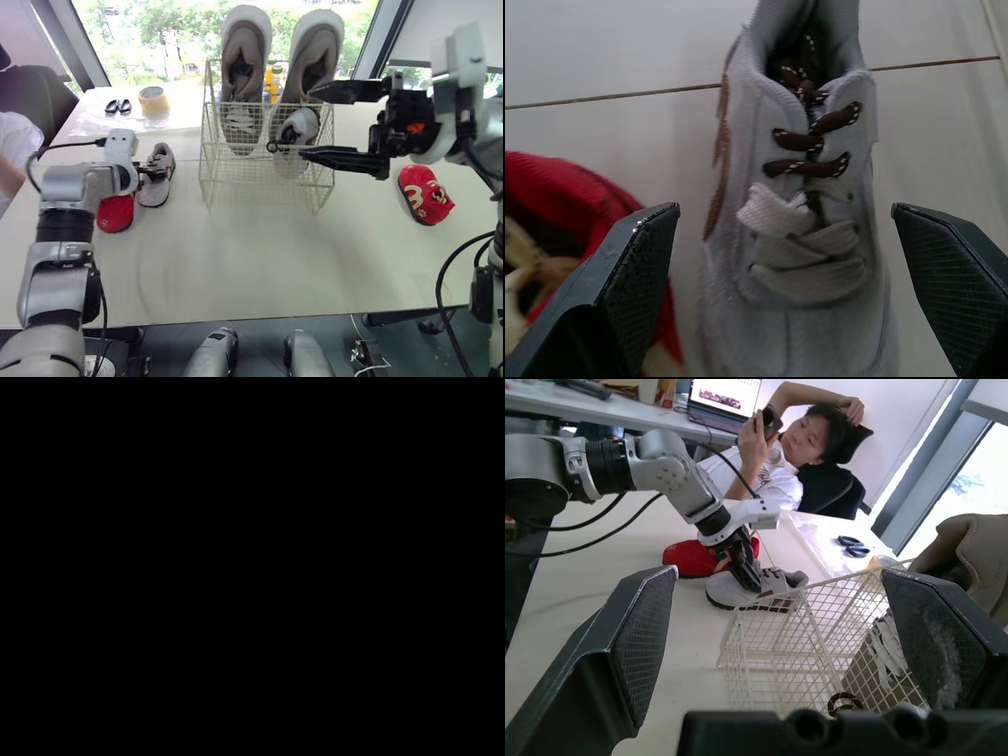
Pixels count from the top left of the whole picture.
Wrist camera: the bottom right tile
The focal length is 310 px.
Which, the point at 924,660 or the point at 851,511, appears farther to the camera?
the point at 851,511

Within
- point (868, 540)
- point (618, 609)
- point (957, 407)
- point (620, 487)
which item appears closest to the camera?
point (618, 609)

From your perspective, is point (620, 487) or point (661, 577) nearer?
point (661, 577)

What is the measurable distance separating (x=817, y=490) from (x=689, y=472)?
28.37 inches

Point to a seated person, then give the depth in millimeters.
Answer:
(798,441), 980 millimeters

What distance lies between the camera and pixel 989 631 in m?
0.063

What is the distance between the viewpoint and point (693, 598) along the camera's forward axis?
46.7cm

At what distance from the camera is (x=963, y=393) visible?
1.155 metres

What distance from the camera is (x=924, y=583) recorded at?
3.11 inches

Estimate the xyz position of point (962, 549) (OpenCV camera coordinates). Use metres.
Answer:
(0.148, -0.013, 0.218)

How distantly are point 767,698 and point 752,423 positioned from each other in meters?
0.690

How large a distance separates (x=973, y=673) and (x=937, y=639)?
0.011 m

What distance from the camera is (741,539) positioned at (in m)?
0.435

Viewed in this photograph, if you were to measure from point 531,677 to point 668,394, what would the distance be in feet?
4.326

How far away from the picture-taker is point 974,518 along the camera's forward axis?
23.0cm

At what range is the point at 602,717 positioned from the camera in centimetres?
6.3

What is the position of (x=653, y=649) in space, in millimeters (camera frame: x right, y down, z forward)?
(-27, 22, 80)

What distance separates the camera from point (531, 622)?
356mm
